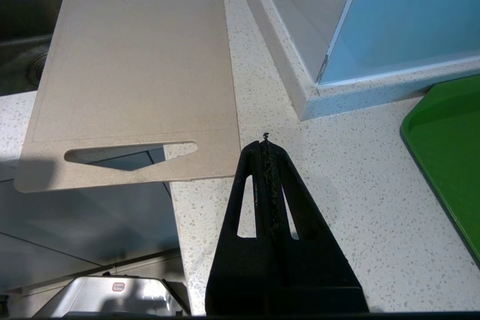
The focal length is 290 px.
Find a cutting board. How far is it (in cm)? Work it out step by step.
Position in the image: (137, 80)
Opposite edges: (36, 97), (233, 82)
Size in pixels = √((233 - 36)² + (97 - 82)²) = 198 px
Actual size ≈ 25.2 cm
Depth = focal length · actual size / size in pixels = 290 · 25.2 / 198 = 36.9 cm
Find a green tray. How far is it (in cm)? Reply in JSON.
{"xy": [470, 156], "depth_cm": 36.3}
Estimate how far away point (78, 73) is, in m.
0.385
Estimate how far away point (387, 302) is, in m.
0.269
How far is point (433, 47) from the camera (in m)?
0.332
